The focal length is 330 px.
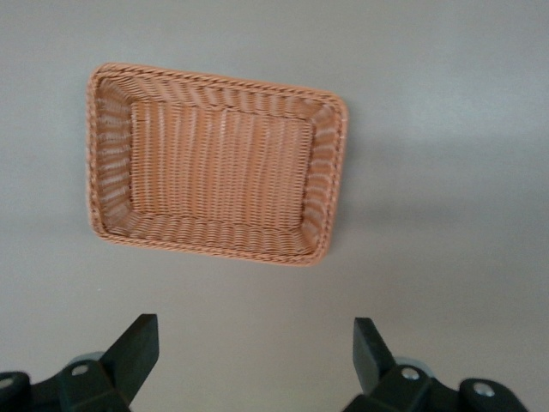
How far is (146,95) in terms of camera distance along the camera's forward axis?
0.477 meters

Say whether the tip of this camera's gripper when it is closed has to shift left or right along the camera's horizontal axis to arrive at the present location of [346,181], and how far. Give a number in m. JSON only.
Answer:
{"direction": "right", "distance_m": 0.120}

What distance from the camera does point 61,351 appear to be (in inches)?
23.01

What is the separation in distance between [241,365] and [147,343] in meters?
0.507

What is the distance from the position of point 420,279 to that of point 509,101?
0.307 meters

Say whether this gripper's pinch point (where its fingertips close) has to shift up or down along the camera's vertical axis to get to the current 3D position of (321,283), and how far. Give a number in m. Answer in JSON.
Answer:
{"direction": "down", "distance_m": 0.062}

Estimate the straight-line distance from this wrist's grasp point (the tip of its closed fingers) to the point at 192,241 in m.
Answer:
0.349

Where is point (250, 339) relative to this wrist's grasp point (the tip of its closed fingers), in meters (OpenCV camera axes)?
(-0.037, 0.165, 0.418)

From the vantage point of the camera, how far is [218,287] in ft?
1.836

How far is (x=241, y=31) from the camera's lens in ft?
1.549

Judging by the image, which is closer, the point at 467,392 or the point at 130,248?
the point at 467,392

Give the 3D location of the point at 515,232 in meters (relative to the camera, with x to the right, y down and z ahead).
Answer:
(0.392, 0.037, 0.542)

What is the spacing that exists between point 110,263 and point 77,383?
19.77 inches

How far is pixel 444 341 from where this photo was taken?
0.586 m

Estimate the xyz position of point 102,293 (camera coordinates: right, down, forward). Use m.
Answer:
(-0.297, 0.142, 0.561)

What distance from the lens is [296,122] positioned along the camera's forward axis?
0.496 metres

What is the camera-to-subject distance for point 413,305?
57.0 centimetres

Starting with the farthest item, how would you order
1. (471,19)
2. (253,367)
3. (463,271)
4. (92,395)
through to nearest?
(253,367)
(463,271)
(471,19)
(92,395)

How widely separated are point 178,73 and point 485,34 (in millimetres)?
437

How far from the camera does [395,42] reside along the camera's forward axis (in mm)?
477

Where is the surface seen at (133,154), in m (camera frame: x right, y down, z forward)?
(-0.220, -0.084, 0.505)

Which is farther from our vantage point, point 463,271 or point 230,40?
point 463,271

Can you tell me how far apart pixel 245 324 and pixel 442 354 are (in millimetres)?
357

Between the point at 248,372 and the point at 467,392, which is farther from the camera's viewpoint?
the point at 248,372

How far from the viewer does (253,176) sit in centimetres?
51.5

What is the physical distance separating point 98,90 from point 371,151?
39.5cm

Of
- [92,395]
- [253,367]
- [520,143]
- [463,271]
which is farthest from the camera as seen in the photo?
[253,367]
